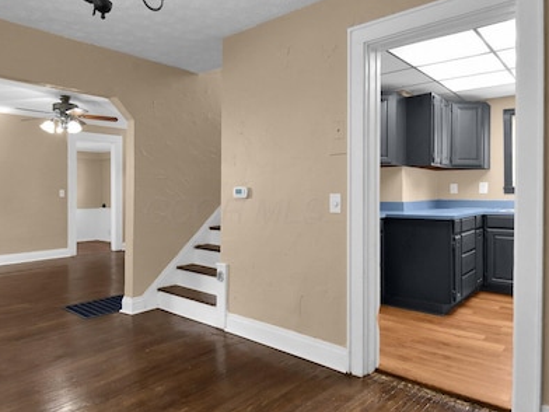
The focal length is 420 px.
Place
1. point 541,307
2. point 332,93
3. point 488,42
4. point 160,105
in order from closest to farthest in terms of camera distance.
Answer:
point 541,307 < point 332,93 < point 488,42 < point 160,105

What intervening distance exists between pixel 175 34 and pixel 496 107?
165 inches

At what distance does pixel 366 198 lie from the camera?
2.72 meters

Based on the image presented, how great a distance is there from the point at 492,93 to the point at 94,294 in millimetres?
5121

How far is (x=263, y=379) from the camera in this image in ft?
8.60

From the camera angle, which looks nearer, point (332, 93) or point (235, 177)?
point (332, 93)

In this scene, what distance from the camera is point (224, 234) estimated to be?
139 inches

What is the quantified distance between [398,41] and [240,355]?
7.59 feet

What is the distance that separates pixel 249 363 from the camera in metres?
2.85

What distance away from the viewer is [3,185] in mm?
6204

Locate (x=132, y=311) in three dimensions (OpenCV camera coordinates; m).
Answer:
(-1.35, 1.00, 3.86)

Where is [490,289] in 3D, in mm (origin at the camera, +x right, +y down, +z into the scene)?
(2425, 949, 5023)

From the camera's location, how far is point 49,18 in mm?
2961

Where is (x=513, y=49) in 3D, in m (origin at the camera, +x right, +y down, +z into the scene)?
(1.90, -1.25, 3.60)

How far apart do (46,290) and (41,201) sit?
260 centimetres

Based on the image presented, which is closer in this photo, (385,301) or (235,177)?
(235,177)

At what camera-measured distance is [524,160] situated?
7.08ft

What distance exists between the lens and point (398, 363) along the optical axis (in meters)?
2.92

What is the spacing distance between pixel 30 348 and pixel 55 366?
0.45 m

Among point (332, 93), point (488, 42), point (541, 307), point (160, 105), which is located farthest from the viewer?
point (160, 105)

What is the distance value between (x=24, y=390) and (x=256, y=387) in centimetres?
137

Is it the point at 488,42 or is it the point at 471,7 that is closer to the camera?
the point at 471,7

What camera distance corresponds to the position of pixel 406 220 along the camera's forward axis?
437 cm
